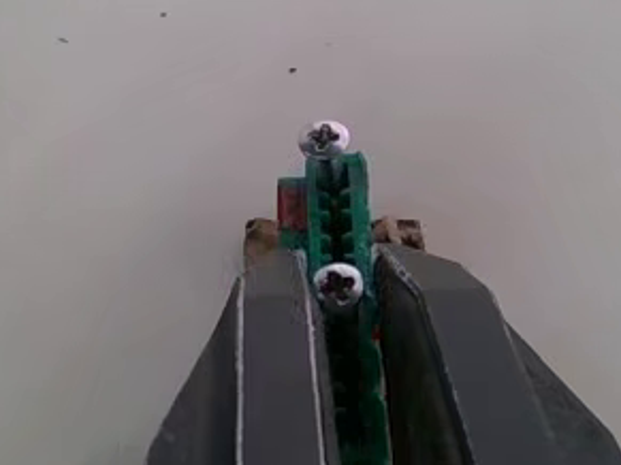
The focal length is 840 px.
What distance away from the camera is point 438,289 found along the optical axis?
0.267 ft

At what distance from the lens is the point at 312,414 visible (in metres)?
0.067

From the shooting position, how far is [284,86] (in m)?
0.137

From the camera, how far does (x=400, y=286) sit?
0.085m

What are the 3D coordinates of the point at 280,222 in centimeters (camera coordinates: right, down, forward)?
(-0.4, -0.1, 11.1)

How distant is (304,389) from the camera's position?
0.228 ft

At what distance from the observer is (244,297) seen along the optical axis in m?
0.084

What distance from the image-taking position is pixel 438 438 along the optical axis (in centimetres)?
6.8

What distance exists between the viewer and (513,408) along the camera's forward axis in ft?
0.221

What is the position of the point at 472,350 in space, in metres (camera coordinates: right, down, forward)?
(0.014, 0.010, 0.073)

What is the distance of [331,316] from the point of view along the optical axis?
0.095 meters

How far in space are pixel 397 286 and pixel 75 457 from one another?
0.054m

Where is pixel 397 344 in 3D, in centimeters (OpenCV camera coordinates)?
(0.9, 1.1, 8.3)
